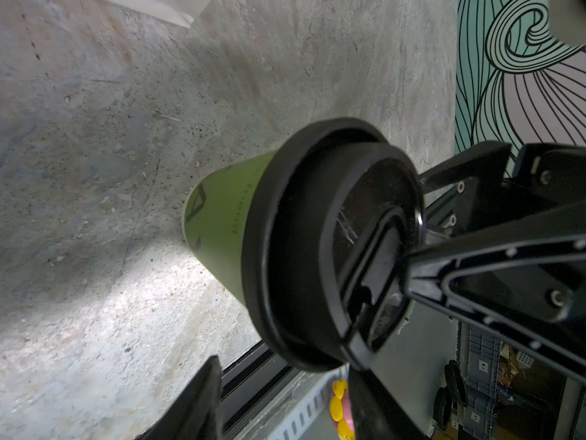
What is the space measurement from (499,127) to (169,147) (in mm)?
598

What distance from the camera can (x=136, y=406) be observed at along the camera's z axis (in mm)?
148

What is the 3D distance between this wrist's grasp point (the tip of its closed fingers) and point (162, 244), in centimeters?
10.4

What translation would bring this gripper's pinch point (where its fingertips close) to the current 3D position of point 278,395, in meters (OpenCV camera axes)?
(-0.010, 0.101, 0.136)

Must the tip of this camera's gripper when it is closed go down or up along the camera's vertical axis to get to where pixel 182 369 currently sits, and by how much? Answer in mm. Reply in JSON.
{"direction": "down", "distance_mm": 44}

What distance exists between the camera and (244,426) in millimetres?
204

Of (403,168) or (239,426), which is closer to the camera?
(403,168)

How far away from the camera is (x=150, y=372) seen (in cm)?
15.2

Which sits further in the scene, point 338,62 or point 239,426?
point 338,62

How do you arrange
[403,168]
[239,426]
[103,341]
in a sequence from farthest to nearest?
[239,426]
[103,341]
[403,168]

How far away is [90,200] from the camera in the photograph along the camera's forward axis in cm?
12.5

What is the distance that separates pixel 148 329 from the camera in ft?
0.49

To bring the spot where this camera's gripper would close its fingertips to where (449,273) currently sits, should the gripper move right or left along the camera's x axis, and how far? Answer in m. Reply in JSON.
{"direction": "right", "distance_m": 0.056}

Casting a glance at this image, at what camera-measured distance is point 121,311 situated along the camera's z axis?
0.455 ft

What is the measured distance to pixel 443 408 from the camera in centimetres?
57.0

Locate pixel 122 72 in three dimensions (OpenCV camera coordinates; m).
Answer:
(-0.091, -0.073, 0.130)

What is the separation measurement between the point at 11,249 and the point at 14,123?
0.172ft

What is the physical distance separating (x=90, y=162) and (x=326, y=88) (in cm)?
19.5

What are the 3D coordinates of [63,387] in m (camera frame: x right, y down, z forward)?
(-0.122, 0.083, 0.124)

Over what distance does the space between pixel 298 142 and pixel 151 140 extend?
109mm

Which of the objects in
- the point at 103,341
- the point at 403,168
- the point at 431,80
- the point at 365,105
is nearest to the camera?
the point at 403,168

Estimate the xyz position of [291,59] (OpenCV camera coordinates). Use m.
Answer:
(-0.002, -0.121, 0.203)

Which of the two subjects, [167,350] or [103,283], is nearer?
[103,283]

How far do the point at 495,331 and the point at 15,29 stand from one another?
0.22m

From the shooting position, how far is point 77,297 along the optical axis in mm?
125

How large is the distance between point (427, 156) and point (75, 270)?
0.45 metres

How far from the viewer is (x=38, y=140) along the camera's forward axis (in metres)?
0.11
